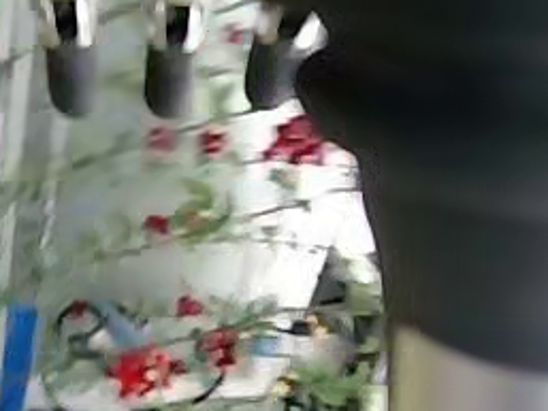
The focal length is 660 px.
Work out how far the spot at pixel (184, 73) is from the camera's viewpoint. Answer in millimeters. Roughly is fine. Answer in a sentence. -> The z-distance from the camera to the spot at pixel (184, 73) is 162mm.
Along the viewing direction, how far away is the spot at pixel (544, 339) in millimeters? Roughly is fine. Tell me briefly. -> The spot at pixel (544, 339) is at a depth of 74mm.
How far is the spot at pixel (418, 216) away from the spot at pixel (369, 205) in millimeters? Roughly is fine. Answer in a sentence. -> In the real scene, the spot at pixel (418, 216) and the spot at pixel (369, 205) are separated by 6mm, point to point.
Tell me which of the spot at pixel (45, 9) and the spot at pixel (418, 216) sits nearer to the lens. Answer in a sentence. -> Checking the spot at pixel (45, 9) against the spot at pixel (418, 216), the one with less depth is the spot at pixel (418, 216).
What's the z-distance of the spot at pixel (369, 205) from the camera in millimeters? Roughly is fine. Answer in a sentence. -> From where the picture was taken, the spot at pixel (369, 205) is about 78mm away.
